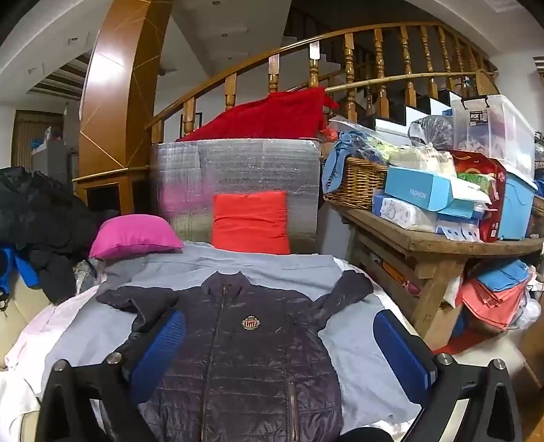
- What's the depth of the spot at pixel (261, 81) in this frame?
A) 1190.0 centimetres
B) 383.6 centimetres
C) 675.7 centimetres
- B) 383.6 centimetres
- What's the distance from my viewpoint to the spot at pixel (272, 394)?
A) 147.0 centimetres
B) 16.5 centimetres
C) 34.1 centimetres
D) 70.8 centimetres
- C) 34.1 centimetres
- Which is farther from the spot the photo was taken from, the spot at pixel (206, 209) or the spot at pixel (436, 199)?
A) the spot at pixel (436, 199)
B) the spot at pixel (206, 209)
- B) the spot at pixel (206, 209)
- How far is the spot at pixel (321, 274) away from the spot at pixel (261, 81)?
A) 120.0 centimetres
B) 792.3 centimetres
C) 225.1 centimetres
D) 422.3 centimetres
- D) 422.3 centimetres
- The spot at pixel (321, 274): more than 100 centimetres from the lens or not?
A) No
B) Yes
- A) No
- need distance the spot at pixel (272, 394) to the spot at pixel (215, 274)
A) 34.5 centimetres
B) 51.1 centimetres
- B) 51.1 centimetres
